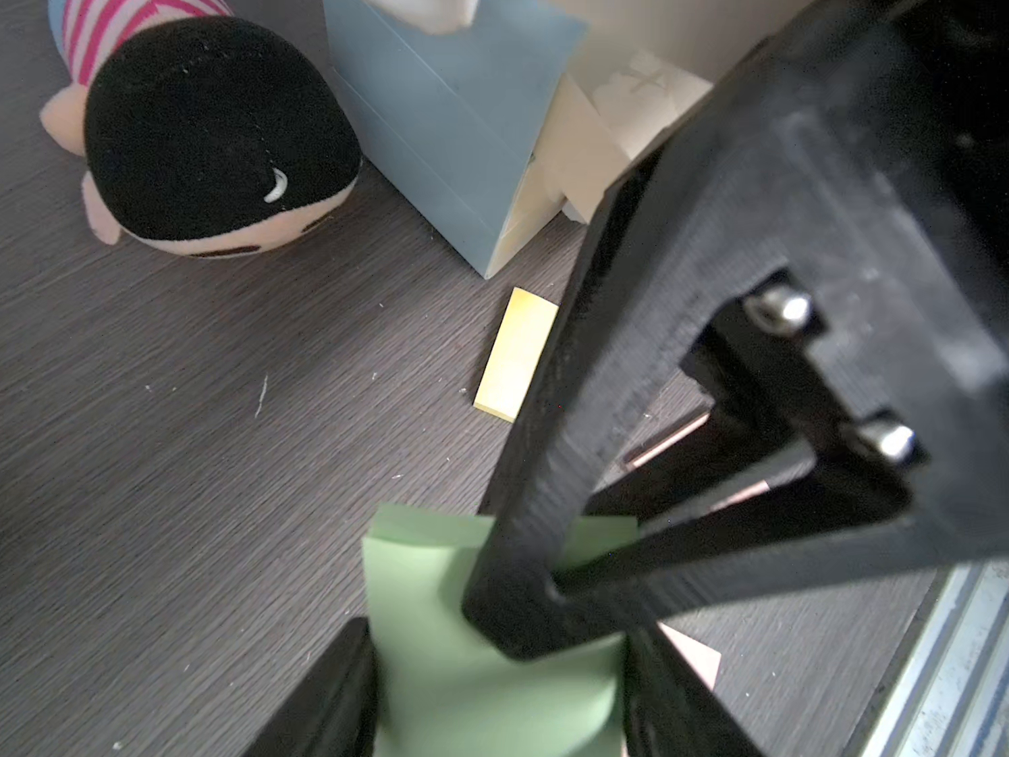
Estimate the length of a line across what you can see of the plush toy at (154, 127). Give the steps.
Physical span ≈ 15.3 cm
Edges: (44, 127), (351, 127)
Apparent span = 351 - 44 = 307 px
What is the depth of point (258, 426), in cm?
24.9
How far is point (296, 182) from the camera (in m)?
0.22
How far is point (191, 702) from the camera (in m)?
0.21
